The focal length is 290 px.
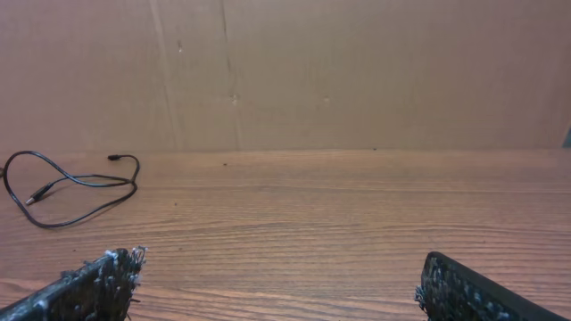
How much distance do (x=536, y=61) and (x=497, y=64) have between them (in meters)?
0.065

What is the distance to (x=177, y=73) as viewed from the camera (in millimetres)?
602

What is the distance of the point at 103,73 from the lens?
62.0cm

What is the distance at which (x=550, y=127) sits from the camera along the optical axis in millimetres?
564

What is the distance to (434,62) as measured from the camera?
0.539m

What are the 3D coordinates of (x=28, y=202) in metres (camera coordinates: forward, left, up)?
(0.494, 0.440, -0.075)

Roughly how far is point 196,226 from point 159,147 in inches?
13.20

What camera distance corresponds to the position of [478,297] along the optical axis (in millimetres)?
68

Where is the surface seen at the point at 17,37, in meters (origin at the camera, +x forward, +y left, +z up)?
(0.608, 0.562, 0.257)

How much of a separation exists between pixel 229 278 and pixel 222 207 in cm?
14.6

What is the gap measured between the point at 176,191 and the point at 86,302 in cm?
46.3

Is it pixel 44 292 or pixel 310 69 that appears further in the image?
pixel 310 69

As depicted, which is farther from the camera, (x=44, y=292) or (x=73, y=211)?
(x=73, y=211)

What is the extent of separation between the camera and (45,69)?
0.630 metres

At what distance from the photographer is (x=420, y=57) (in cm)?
53.7

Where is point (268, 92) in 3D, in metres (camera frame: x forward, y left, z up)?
(0.597, 0.029, 0.138)

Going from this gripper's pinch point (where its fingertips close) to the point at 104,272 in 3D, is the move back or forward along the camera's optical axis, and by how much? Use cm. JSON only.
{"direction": "back", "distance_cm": 1.8}

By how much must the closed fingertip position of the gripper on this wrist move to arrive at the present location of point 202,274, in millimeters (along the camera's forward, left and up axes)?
(239, 92, -98)

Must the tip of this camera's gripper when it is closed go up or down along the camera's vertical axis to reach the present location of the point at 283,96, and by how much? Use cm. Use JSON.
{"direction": "up", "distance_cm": 16.4}

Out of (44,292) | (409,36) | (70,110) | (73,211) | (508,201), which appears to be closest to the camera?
(44,292)

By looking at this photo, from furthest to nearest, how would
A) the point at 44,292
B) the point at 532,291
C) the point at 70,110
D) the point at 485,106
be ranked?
the point at 70,110 > the point at 485,106 > the point at 532,291 > the point at 44,292

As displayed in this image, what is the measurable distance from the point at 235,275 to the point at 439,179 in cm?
37.4

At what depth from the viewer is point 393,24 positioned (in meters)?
0.519

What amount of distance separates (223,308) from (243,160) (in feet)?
1.153

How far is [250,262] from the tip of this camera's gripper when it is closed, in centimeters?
27.0

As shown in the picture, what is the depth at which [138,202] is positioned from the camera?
47.9 cm
